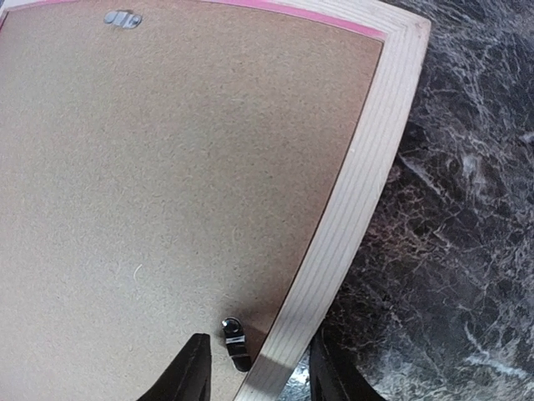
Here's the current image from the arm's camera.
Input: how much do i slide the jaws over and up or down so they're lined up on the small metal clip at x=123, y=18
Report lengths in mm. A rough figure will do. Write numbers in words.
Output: sixty-nine millimetres left / one hundred twenty-one millimetres up
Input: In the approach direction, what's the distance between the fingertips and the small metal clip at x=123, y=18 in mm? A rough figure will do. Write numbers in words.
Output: seventy-eight millimetres
